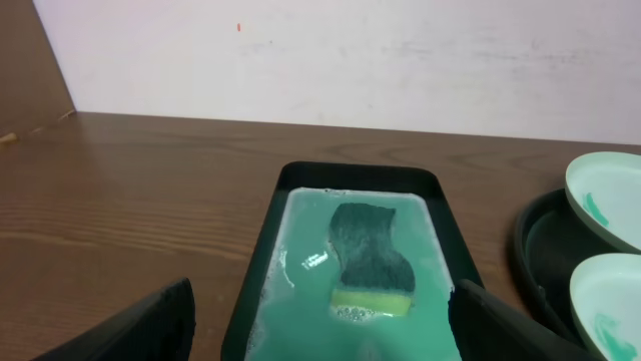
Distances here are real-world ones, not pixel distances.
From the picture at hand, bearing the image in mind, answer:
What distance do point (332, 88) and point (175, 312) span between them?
1.784 ft

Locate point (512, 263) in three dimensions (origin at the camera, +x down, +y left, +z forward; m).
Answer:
(0.083, -0.192, 0.328)

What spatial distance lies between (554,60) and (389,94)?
266 mm

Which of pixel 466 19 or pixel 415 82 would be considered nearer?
pixel 466 19

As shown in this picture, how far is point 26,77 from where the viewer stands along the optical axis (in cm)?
56.3

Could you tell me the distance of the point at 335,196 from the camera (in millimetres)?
407

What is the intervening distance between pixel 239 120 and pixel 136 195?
10.78 inches

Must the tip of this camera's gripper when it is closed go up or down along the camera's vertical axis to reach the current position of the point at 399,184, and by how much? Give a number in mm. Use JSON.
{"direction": "up", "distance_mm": 30}

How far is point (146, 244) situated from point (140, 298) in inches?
2.81

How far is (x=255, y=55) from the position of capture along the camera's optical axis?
0.572 meters

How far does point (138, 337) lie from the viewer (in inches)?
2.69

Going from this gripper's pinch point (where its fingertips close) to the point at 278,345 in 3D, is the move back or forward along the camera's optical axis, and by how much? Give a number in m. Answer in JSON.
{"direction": "forward", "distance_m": 0.148}

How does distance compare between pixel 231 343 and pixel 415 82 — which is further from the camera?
pixel 415 82

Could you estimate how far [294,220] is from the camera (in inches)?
14.39

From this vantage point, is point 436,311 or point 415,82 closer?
point 436,311

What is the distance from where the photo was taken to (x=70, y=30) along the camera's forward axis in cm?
58.8

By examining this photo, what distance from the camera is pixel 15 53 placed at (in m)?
0.543

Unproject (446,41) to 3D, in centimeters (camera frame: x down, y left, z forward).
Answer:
(-22.7, -19.9, 52.5)

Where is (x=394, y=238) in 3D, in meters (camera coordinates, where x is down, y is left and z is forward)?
(0.061, -0.076, 0.349)

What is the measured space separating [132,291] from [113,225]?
0.111 meters

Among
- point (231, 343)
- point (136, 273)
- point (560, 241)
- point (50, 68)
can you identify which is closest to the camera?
point (231, 343)

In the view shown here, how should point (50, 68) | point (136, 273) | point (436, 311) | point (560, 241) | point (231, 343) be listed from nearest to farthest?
point (231, 343)
point (436, 311)
point (136, 273)
point (560, 241)
point (50, 68)

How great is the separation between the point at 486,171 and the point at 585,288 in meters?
0.230

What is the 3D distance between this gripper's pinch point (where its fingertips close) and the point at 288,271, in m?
0.217

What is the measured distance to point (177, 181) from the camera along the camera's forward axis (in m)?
0.442

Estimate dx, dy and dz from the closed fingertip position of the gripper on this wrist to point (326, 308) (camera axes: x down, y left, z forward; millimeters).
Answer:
(72, -3, 177)

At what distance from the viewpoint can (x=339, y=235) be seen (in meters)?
0.346
